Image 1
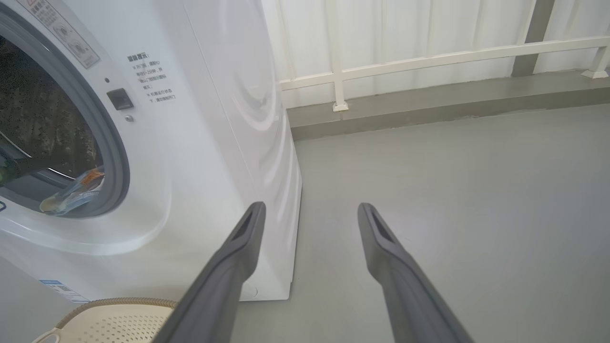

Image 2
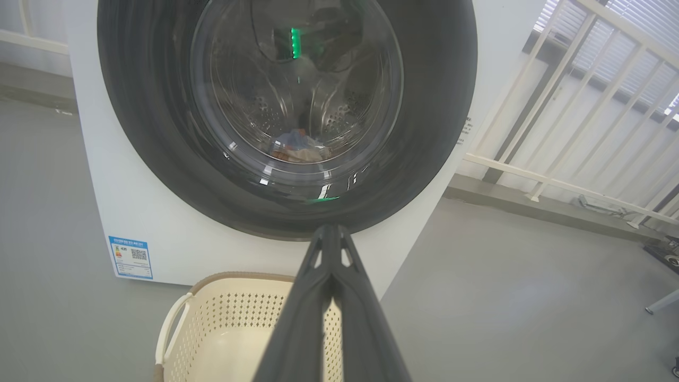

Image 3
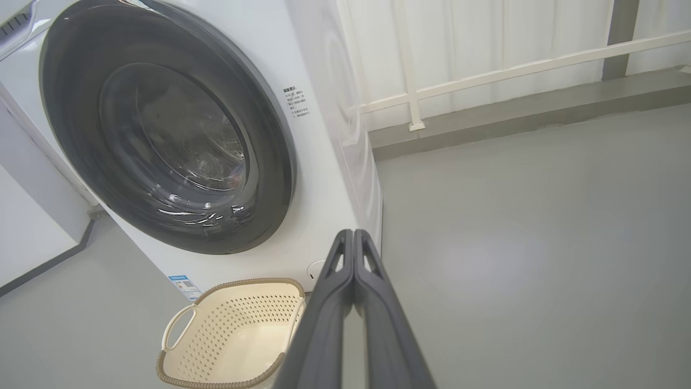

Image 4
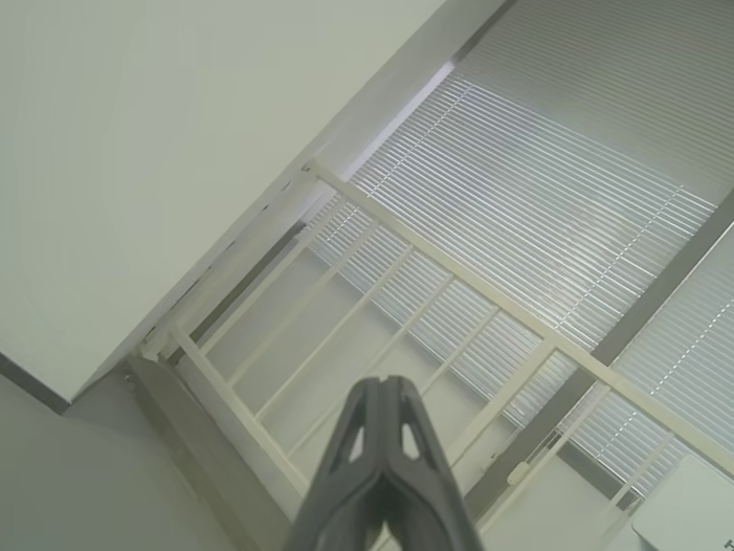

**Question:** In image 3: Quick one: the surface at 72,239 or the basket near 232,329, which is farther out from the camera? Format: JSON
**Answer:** {"answer": "surface at 72,239"}

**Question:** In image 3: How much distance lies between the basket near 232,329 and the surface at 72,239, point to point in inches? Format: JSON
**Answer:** {"answer_in": 59.8}

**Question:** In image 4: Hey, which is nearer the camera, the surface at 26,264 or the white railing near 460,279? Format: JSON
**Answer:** {"answer": "surface at 26,264"}

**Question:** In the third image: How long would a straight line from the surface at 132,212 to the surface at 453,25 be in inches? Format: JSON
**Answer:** {"answer_in": 53.2}

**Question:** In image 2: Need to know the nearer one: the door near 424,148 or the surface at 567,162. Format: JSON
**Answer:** {"answer": "door near 424,148"}

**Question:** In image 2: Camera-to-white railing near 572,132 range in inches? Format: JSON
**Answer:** {"answer_in": 62.3}

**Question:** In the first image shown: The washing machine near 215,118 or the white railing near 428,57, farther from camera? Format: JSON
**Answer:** {"answer": "white railing"}

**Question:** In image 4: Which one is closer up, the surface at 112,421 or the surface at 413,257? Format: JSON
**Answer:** {"answer": "surface at 112,421"}

